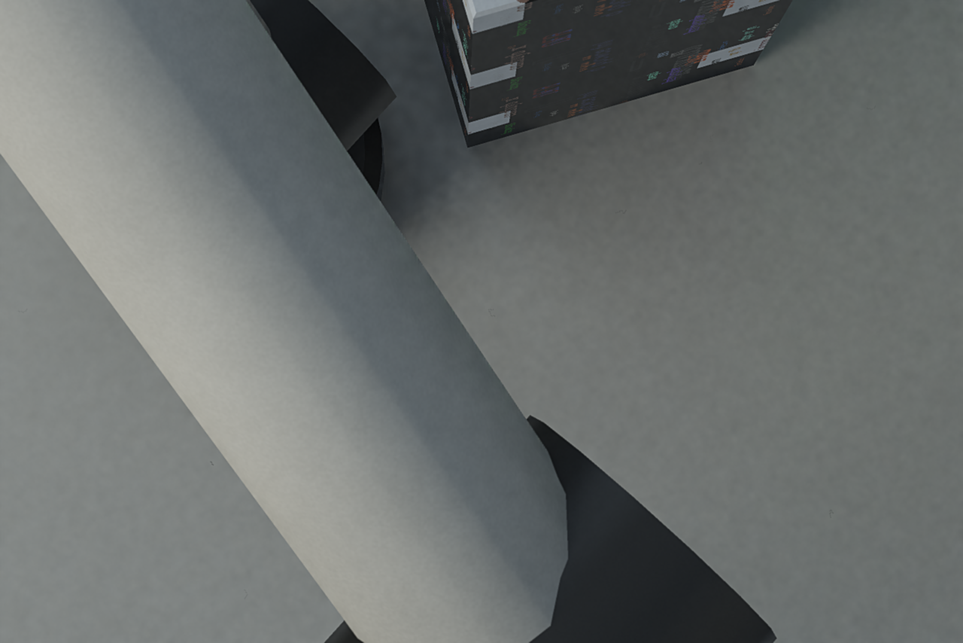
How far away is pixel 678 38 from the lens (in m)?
0.74

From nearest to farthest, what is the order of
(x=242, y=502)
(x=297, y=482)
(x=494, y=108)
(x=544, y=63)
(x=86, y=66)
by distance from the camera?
(x=86, y=66) → (x=297, y=482) → (x=544, y=63) → (x=494, y=108) → (x=242, y=502)

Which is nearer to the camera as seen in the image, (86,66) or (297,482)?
(86,66)

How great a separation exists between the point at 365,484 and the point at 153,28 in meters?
0.08

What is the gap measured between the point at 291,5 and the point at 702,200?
0.16 metres

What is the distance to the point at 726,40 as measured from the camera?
0.77m

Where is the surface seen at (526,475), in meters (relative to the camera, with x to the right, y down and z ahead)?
(0.007, 0.025, 0.538)

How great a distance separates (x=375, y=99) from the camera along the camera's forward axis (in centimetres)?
71.5

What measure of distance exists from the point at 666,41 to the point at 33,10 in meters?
0.28

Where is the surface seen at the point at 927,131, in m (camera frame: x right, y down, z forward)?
(0.109, -0.047, 0.826)

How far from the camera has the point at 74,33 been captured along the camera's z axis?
0.48 meters

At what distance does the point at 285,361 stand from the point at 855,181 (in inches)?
13.45

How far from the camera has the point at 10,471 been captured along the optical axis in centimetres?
81.8

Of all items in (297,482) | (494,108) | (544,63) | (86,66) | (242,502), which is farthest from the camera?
(242,502)

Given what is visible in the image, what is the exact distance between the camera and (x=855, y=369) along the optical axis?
822mm

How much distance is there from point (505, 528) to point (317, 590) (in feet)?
0.94

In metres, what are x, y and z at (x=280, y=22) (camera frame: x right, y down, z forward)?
(-0.042, -0.062, 0.697)

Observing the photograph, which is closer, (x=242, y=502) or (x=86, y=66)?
(x=86, y=66)

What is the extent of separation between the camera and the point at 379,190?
0.80 metres

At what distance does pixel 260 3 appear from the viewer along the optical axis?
27.46 inches

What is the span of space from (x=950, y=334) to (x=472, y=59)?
191 mm

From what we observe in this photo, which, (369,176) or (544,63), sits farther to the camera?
(369,176)

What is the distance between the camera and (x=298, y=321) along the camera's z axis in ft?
1.66
